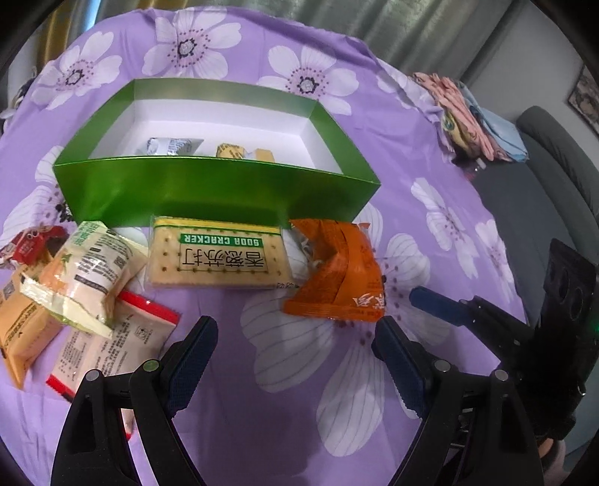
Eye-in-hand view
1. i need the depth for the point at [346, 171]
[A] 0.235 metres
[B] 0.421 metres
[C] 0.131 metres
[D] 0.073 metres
A
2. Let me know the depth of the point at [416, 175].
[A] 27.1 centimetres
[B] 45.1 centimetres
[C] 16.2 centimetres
B
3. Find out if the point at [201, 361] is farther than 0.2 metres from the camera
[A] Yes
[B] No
B
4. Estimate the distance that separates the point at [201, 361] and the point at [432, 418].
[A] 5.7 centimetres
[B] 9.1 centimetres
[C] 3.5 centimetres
B
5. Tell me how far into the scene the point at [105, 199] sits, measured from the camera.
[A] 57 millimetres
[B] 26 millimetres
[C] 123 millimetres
C
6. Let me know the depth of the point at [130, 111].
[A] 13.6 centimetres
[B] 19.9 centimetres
B
